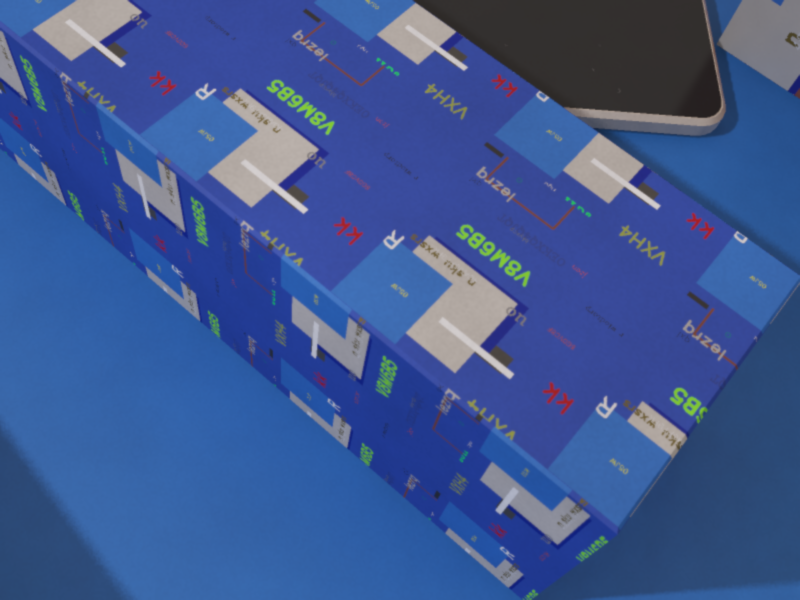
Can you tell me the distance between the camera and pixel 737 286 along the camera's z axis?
0.195 meters

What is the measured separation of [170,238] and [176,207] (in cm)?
1.9

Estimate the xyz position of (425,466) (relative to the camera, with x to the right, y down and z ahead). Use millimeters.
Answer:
(6, 38, 213)

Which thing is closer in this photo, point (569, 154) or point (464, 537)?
point (569, 154)

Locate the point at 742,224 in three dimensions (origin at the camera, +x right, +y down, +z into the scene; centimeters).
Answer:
(10.7, -2.3, 29.3)

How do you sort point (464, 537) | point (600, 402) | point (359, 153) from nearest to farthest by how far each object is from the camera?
point (600, 402) < point (359, 153) < point (464, 537)

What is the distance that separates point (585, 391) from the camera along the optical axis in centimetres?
18.1

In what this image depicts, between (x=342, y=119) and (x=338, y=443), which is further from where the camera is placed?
(x=338, y=443)

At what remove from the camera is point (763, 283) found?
0.645 feet

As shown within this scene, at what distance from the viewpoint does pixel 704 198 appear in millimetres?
296

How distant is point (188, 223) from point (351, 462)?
7.7cm

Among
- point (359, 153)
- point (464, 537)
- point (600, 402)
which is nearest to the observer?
point (600, 402)

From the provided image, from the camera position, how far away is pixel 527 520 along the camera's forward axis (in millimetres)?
194

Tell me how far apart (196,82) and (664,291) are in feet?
0.356

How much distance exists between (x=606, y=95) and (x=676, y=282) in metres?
0.123

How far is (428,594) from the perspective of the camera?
9.09 inches

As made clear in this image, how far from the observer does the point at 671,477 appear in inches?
9.92

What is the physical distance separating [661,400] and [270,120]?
9.9 centimetres

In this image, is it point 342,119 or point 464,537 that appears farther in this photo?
point 464,537

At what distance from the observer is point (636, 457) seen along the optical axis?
17.5cm

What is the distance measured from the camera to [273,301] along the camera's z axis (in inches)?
8.15

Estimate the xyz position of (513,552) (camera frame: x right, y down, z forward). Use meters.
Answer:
(0.026, 0.057, 0.213)

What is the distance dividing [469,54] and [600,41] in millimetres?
111
